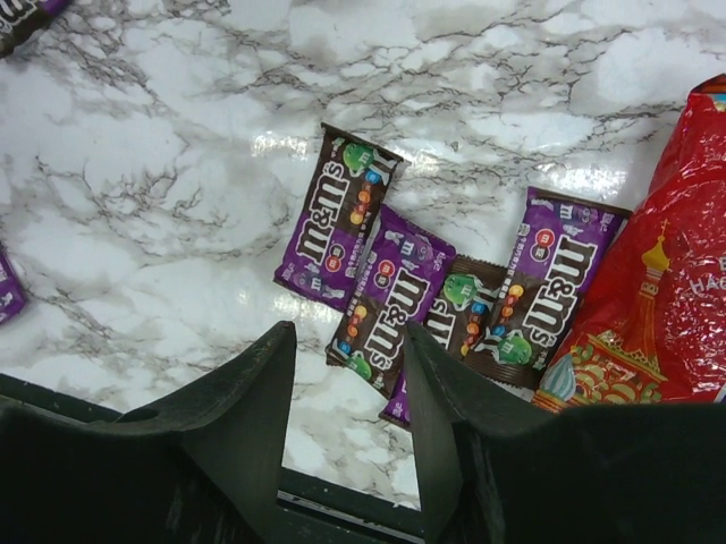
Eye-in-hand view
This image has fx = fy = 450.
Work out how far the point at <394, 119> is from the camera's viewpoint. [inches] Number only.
12.1
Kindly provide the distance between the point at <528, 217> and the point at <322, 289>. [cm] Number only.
14.8
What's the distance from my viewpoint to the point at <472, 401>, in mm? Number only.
81
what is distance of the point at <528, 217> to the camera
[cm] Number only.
27.8
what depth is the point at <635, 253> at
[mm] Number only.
247
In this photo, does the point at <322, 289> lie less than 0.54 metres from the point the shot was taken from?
yes
